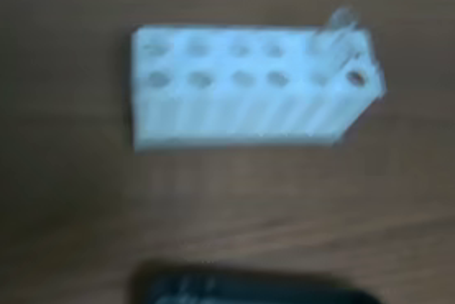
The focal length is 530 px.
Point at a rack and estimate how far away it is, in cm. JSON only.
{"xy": [252, 84], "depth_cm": 38.6}
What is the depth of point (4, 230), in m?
0.409
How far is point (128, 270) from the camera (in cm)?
41.8
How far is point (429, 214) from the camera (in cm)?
47.8
